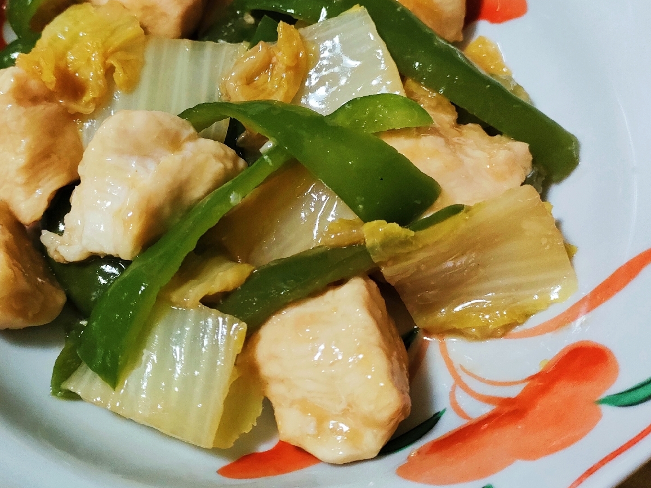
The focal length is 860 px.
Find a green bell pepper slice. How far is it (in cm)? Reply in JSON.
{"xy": [415, 57], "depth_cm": 19.6}
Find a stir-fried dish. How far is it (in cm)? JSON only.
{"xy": [252, 173], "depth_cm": 18.0}
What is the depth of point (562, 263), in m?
0.181
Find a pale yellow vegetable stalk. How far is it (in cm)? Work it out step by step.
Position in the image: (481, 265)
Edges: (391, 283), (567, 250)
Apparent span = √((567 - 391)² + (283 - 250)²) = 179 px
Real span ≈ 3.8 cm
Depth = focal length · real span / apparent span = 860 · 3.8 / 179 = 18.3 cm
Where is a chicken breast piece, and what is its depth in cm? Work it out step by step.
Position in the image: (138, 184)
Edges: (48, 252), (201, 137)
Apparent span = √((201 - 48)² + (252 - 137)²) = 191 px
Real span ≈ 4.0 cm
Depth = focal length · real span / apparent span = 860 · 4.0 / 191 = 18.0 cm
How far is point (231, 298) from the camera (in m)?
0.183
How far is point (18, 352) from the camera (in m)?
0.193
